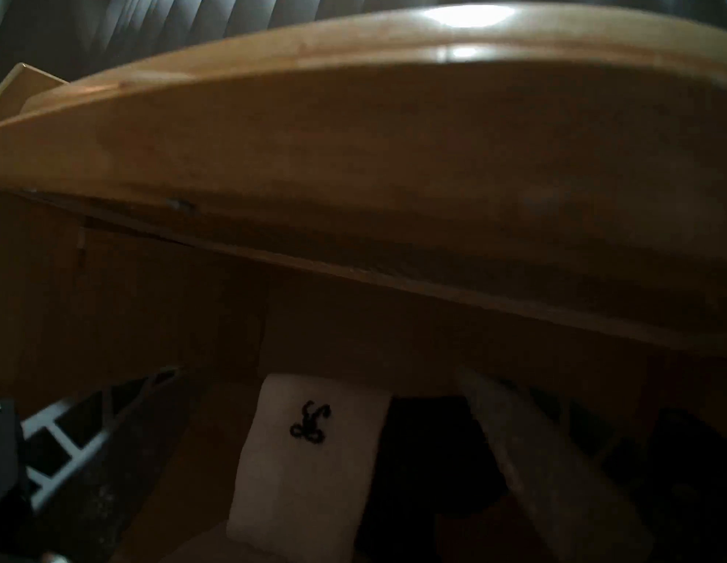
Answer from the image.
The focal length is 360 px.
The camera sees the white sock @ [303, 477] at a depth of 16 cm.
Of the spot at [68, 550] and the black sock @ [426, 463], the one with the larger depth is the black sock @ [426, 463].
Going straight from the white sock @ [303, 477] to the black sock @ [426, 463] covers 6 cm.
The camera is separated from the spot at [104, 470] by 6 cm.
